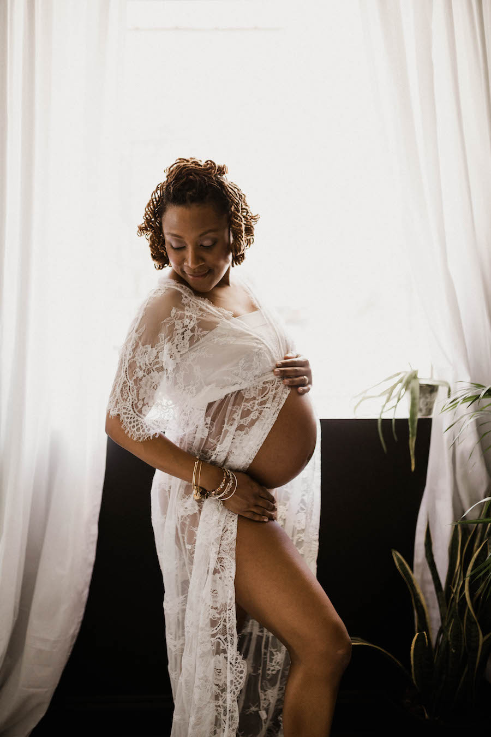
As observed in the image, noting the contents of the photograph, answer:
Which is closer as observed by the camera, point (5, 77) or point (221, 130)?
point (5, 77)

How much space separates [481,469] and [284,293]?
96 cm

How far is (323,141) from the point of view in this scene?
214 centimetres

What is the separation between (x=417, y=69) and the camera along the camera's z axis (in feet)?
6.01

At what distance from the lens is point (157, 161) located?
2.16 meters

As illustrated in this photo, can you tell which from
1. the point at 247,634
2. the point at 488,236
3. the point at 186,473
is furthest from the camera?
the point at 488,236

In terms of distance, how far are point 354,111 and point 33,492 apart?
1779mm

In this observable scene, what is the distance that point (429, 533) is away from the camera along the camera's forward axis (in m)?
1.81

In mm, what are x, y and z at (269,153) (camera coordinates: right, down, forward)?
(95, -840, 2184)

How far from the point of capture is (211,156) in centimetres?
218

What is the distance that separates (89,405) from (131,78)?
127 centimetres

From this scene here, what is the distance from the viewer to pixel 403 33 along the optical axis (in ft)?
6.12

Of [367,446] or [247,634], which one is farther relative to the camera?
[367,446]

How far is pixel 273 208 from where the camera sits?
2201 millimetres

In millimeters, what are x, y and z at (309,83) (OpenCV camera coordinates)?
(238, -1066, 2092)

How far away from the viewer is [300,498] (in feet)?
5.33

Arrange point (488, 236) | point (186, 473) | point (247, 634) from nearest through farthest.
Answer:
point (186, 473)
point (247, 634)
point (488, 236)

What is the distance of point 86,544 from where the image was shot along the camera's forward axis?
1.80 meters

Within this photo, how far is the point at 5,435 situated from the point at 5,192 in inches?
29.8

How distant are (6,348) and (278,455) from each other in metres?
0.94

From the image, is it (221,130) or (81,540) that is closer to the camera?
(81,540)

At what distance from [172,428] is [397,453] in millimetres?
939

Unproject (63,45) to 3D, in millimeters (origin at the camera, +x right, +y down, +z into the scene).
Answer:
(-571, -1012, 1747)
